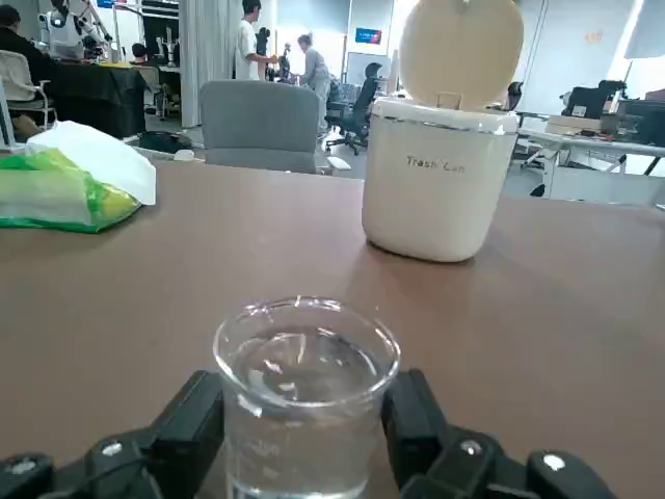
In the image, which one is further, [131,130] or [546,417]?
[131,130]

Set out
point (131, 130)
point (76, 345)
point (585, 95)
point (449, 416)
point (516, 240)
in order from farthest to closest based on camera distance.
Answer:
1. point (131, 130)
2. point (585, 95)
3. point (516, 240)
4. point (76, 345)
5. point (449, 416)

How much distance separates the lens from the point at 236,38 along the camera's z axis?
5.27m

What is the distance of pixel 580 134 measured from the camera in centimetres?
216.1

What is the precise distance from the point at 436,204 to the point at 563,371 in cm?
16.5

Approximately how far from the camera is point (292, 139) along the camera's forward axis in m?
1.56

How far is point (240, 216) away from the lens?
446 mm

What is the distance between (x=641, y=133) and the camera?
2.28 metres

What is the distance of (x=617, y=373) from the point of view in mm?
248

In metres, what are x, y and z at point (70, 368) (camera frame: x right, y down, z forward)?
(-0.139, 0.060, 0.208)

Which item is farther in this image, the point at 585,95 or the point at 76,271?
the point at 585,95

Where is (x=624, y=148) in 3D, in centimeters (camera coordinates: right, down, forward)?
(153.9, -56.3, 211.9)

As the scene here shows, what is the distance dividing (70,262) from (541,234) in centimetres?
50.0

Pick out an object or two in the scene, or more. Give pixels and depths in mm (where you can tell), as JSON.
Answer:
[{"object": "large cream-white lidded cup", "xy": [443, 177], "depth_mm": 339}, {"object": "measuring cup", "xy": [306, 404]}]

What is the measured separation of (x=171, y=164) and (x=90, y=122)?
461.6 centimetres

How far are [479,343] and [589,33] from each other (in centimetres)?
611.2

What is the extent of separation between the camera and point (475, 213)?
0.36 m

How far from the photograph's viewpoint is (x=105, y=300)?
0.27m
